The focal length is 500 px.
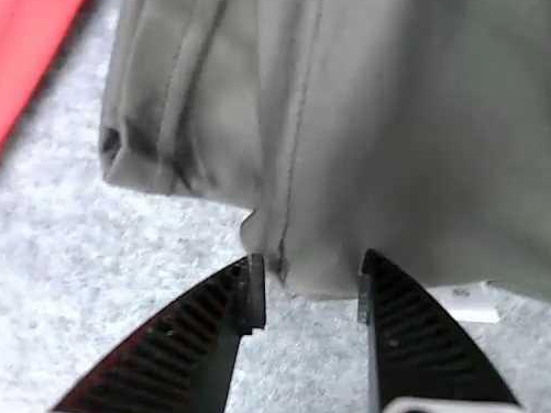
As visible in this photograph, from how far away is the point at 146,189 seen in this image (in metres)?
0.139

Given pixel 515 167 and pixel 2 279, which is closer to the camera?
pixel 515 167

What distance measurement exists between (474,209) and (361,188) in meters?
0.032

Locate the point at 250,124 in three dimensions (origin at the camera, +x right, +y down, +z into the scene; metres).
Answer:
(-0.007, -0.022, 0.133)

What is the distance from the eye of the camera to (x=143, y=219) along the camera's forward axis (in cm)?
15.8

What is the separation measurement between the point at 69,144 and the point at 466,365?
11.8cm

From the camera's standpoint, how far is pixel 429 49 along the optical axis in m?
0.120

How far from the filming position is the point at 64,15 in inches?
4.61

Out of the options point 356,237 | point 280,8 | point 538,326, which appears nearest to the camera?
point 280,8

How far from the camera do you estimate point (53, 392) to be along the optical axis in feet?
0.663

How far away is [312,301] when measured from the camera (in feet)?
0.574

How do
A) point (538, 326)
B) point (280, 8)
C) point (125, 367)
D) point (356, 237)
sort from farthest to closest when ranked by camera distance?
point (538, 326) > point (356, 237) > point (280, 8) > point (125, 367)

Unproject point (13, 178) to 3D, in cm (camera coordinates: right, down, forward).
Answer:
(-7.8, -0.8, 15.1)

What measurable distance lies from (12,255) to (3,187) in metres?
0.026

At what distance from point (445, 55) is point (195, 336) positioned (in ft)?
0.287

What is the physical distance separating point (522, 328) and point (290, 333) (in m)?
0.082

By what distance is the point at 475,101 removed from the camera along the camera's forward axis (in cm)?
12.6

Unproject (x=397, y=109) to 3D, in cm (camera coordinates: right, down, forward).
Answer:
(3.1, -2.5, 12.8)

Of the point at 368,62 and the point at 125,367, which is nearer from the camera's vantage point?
the point at 125,367

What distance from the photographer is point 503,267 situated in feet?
0.473

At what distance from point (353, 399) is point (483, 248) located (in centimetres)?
9.1

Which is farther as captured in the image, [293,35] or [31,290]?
[31,290]

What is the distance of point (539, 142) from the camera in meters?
0.129
